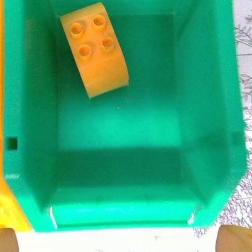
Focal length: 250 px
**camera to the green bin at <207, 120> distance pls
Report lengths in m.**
0.145 meters.

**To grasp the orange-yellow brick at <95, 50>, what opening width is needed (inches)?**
1.2 inches.

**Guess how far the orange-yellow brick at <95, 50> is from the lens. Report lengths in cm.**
16.2 centimeters.

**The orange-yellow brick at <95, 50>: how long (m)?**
0.058 meters.

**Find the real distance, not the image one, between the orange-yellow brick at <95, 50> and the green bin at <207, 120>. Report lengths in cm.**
8.5 centimeters.

